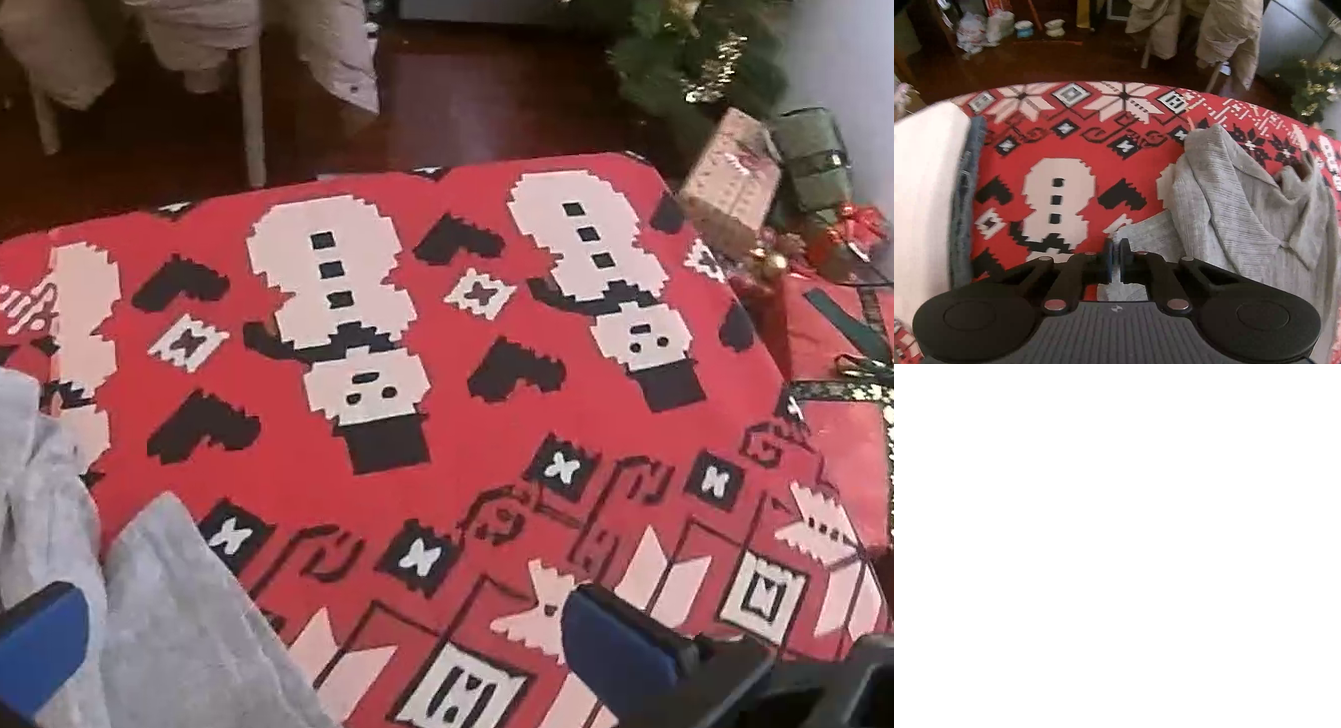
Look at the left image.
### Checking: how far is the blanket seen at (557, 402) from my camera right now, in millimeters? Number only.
308

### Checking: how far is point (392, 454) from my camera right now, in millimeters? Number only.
283

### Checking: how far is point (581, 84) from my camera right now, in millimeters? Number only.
1378

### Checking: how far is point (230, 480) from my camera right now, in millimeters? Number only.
265

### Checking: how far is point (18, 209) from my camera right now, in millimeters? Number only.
1021

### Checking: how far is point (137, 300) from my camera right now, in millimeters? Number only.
305

